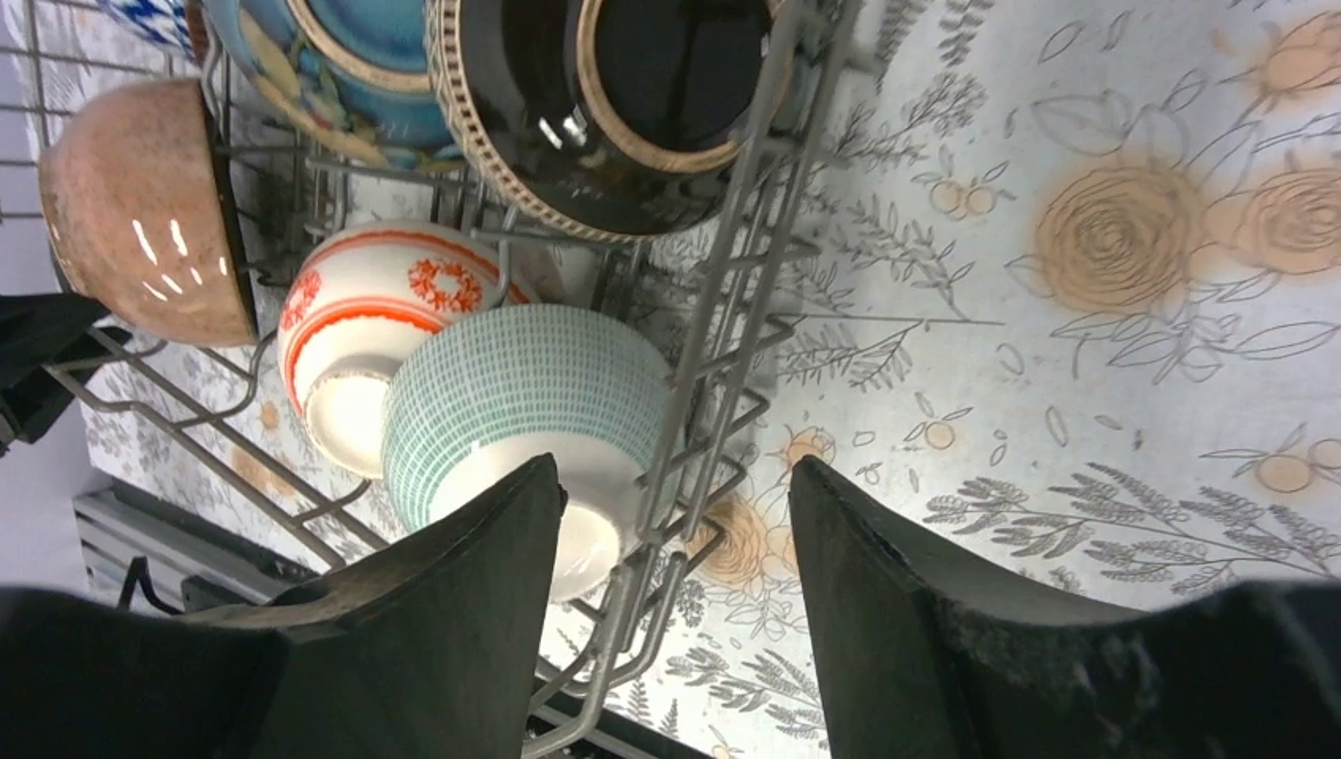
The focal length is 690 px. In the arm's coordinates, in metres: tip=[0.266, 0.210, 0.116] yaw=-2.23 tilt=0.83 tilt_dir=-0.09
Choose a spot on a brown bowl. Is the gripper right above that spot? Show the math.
Brown bowl: pixel (132, 174)
Spot straight below the gripper: (836, 383)
Gap right in the image ≈ -0.301 m
Gap up in the image ≈ 0.082 m
Image right, in the arm's axes = (cos(yaw), sin(yaw)) = (cos(-2.23), sin(-2.23)) = (-0.612, -0.790)
Image up, in the arm's axes = (-sin(yaw), cos(yaw)) = (0.790, -0.612)
Move = gap right · image right + gap up · image up = -0.301 · (-0.612, -0.790) + 0.082 · (0.790, -0.612) = (0.249, 0.188) m
Goal = tip + move = (0.266, 0.210) + (0.249, 0.188) = (0.515, 0.398) m
Length of the move = √(0.249² + 0.188²) = 0.312 m
Lined up (within 0.02 m)? 0.312 ≥ 0.02, so no
